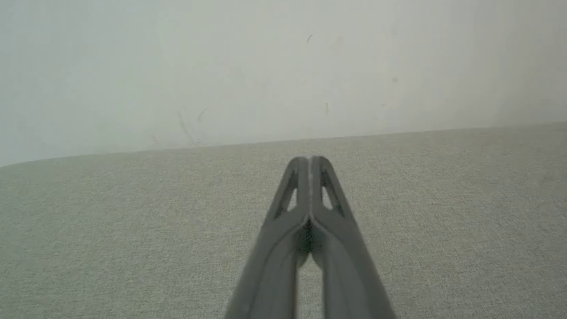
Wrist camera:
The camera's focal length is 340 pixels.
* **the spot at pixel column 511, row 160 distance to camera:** 0.372m
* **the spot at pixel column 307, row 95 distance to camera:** 0.587m
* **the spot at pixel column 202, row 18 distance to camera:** 0.515m
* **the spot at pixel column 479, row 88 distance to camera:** 0.581m
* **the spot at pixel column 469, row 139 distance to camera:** 0.428m
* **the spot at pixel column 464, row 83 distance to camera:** 0.576m
